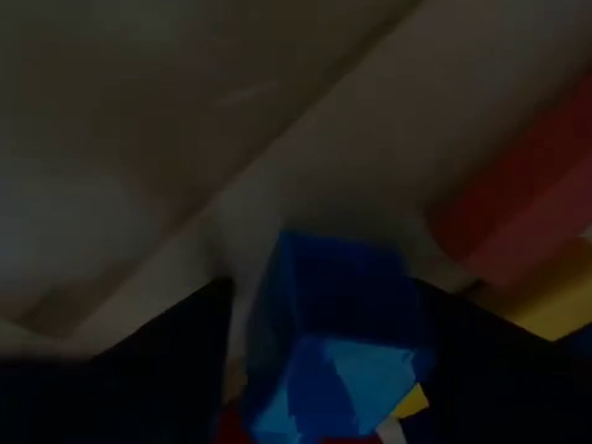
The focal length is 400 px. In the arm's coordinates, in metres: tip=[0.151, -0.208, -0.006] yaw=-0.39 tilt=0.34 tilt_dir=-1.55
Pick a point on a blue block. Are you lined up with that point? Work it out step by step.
Blue block: at (339, 307)
Spot straight below the gripper: (317, 295)
Error right in the picture ≈ -0.002 m
Error up in the picture ≈ 0.020 m, after correcting for the viewing angle (in raw pixels, the point is below the landing spot)
Picture right, in the arm's axes = (cos(yaw), sin(yaw)) = (cos(-0.39), sin(-0.39)) = (0.925, -0.380)
Picture up, in the arm's axes = (-sin(yaw), cos(yaw)) = (0.380, 0.925)
Move = error right × picture right + error up × picture up = -0.002 × (0.925, -0.380) + 0.020 × (0.380, 0.925) = (0.006, 0.019) m
Goal = tip + move = (0.151, -0.208) + (0.006, 0.019) = (0.157, -0.189) m
Length of the move = √(0.006² + 0.019²) = 0.01992 m
Lined up (within 0.02 m)? 0.01992 < 0.02, so yes
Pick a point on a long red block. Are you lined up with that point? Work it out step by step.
Long red block: at (556, 185)
Spot straight below the gripper: (317, 295)
Error right in the picture ≈ 0.043 m
Error up in the picture ≈ 0.040 m
Picture right, in the arm's axes = (cos(yaw), sin(yaw)) = (cos(-0.39), sin(-0.39)) = (0.925, -0.380)
Picture up, in the arm's axes = (-sin(yaw), cos(yaw)) = (0.380, 0.925)
Move = error right × picture right + error up × picture up = 0.043 × (0.925, -0.380) + 0.040 × (0.380, 0.925) = (0.055, 0.021) m
Goal = tip + move = (0.151, -0.208) + (0.055, 0.021) = (0.206, -0.187) m
Length of the move = √(0.055² + 0.021²) = 0.059 m
Lined up (within 0.02 m)? 0.059 ≥ 0.02, so no
